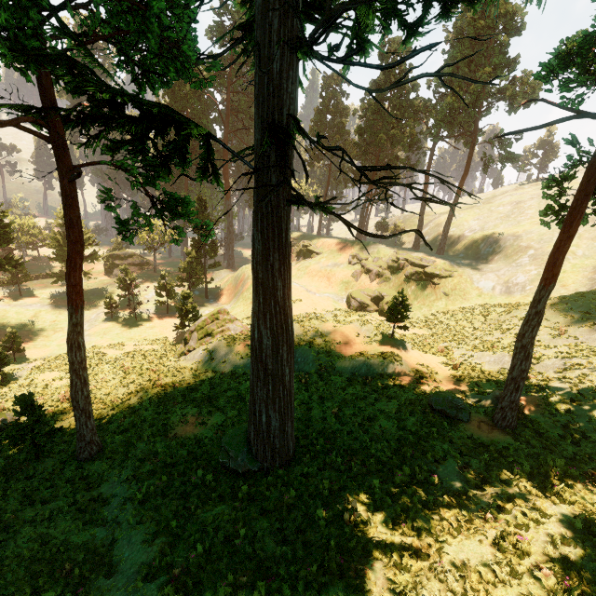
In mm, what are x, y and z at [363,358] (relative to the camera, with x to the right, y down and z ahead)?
(4110, 3819, 18656)

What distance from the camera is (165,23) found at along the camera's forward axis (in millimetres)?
7816

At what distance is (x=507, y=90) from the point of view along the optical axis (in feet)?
113

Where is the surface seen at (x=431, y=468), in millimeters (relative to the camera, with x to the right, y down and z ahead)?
(4905, 6272, 10938)

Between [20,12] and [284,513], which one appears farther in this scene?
[284,513]

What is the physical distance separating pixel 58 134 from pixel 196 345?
746 inches

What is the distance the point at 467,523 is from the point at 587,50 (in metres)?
15.3

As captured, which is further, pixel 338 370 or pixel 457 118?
pixel 457 118

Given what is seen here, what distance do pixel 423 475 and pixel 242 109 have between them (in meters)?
64.8

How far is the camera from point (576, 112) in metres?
10.3

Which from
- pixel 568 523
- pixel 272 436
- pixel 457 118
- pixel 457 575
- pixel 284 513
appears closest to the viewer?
pixel 457 575

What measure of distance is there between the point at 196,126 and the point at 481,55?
45.2 meters

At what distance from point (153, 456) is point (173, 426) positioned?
221 cm

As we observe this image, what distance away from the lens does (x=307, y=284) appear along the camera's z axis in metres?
46.8

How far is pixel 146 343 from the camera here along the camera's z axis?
112ft

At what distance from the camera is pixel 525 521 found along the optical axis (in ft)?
25.6

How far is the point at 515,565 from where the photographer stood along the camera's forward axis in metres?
6.70

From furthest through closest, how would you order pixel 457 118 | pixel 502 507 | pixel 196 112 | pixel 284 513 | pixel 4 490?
pixel 196 112
pixel 457 118
pixel 4 490
pixel 284 513
pixel 502 507

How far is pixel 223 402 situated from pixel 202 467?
18.3ft

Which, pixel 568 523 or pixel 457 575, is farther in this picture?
pixel 568 523

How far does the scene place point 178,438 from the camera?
47.5ft

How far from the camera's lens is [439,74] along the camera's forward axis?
24.8 feet

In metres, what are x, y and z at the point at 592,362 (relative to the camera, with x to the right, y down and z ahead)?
(15.19, 3.34, 15.36)
